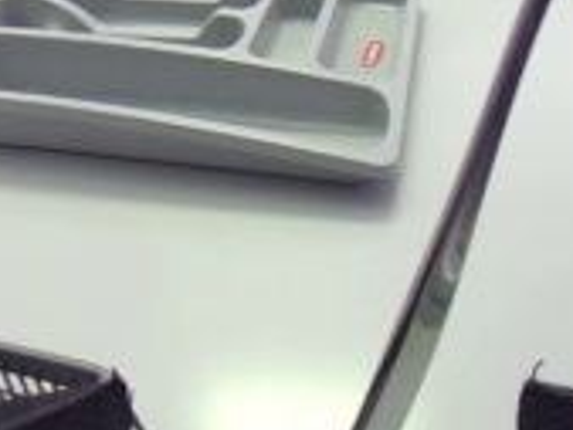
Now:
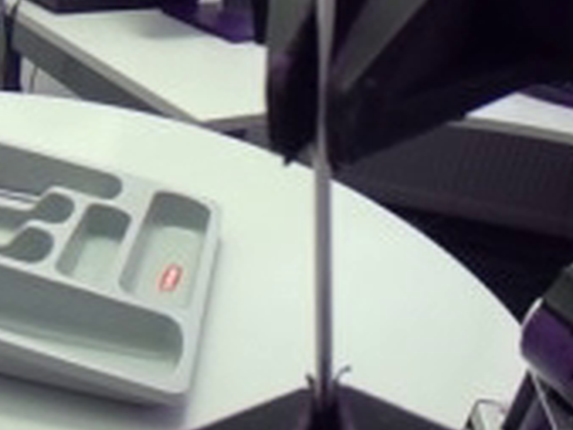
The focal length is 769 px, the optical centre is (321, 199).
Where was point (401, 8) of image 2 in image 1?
moved
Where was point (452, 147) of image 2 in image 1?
out of view
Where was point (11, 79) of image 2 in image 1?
out of view
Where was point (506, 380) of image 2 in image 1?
out of view
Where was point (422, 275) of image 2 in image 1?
out of view
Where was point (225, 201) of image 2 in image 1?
out of view
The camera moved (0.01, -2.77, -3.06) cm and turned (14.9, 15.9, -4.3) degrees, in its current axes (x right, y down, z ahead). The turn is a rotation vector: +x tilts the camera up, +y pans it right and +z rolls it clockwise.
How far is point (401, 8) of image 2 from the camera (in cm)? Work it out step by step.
In image 1: it moved, so can't triangulate
Depth ≈ 9.7 cm
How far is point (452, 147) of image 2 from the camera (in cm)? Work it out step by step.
In image 1: out of view, so can't triangulate
Depth ≈ 247.5 cm
